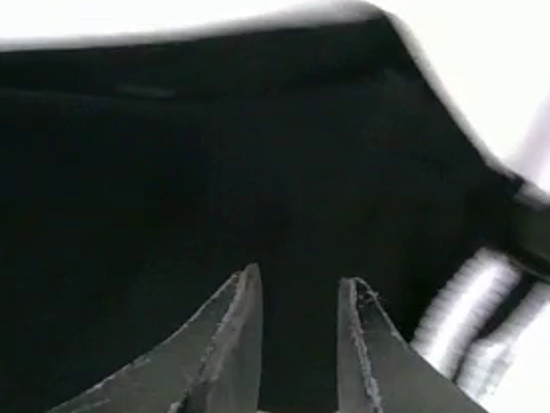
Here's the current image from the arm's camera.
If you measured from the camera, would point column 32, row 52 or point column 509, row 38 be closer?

point column 32, row 52

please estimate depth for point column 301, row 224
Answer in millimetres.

roughly 209 mm

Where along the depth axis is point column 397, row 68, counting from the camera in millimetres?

roughly 214 mm

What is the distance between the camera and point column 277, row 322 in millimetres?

roughly 213 mm

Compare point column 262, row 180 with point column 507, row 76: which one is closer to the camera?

point column 262, row 180

